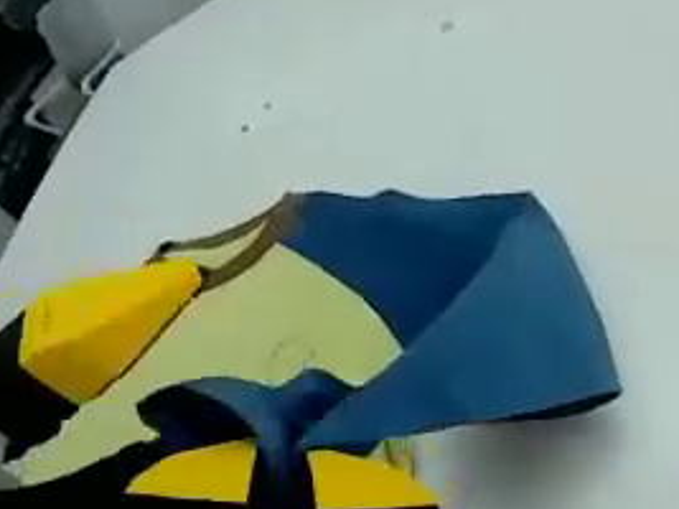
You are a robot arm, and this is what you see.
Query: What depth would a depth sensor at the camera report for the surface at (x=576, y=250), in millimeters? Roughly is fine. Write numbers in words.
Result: Two hundred sixty-two millimetres.
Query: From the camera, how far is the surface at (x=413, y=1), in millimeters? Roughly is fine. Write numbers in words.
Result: Five hundred thirty-one millimetres.
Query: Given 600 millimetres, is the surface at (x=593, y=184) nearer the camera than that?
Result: Yes.
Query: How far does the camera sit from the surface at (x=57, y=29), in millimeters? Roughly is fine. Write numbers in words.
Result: One thousand nine hundred seventy-eight millimetres.
